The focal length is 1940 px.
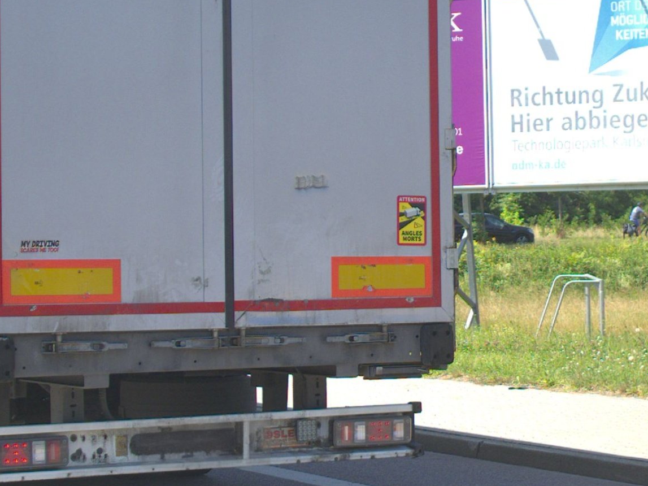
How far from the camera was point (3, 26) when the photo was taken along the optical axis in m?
8.34

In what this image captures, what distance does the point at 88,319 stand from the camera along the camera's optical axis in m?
8.45

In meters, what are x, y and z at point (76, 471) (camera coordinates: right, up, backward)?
(-1.11, -1.01, -8.68)

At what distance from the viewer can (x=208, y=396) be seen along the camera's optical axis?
410 inches

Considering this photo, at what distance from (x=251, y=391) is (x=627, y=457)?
112 inches

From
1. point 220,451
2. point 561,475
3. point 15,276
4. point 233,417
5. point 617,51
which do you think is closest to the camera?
point 15,276

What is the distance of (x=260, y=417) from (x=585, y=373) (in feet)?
23.3

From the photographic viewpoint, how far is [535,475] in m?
12.2

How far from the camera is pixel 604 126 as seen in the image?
35025mm

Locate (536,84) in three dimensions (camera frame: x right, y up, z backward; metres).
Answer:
(3.91, 2.89, -35.48)

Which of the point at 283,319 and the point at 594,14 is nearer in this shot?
the point at 283,319

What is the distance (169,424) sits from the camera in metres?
10.5

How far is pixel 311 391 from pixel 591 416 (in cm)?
501

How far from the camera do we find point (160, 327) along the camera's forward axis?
8.59 metres

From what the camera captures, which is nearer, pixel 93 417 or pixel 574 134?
pixel 93 417

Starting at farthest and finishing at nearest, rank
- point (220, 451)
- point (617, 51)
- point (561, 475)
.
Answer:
point (617, 51)
point (561, 475)
point (220, 451)

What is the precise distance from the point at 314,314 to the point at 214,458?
2.71ft

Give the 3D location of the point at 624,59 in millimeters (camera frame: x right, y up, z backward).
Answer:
(5425, 3294, -34827)

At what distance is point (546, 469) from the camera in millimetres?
12566

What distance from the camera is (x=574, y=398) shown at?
16053mm

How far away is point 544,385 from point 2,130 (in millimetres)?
9475

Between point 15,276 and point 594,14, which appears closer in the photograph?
point 15,276

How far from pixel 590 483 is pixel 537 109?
24096 millimetres
